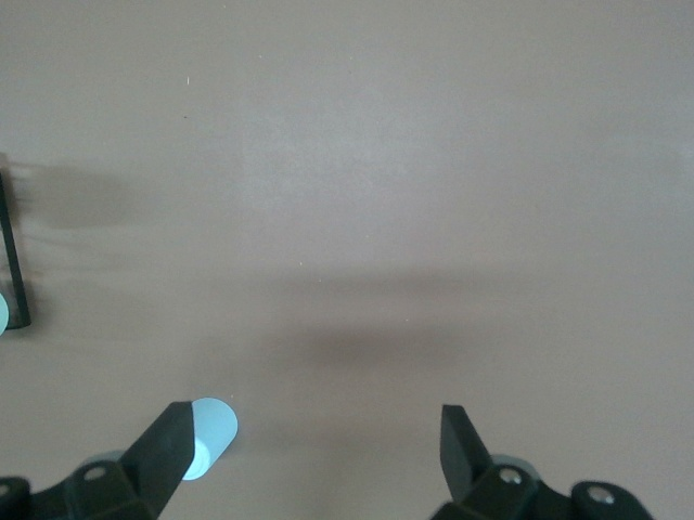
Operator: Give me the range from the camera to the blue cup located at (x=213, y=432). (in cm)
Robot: 51.3 cm
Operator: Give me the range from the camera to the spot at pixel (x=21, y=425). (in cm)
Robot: 57.2 cm
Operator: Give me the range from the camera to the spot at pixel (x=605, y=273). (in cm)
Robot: 53.4 cm
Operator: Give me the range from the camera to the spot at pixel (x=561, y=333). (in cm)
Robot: 54.5 cm
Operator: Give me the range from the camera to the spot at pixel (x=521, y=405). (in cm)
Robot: 55.9 cm
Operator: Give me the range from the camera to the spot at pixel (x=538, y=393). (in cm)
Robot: 55.7 cm
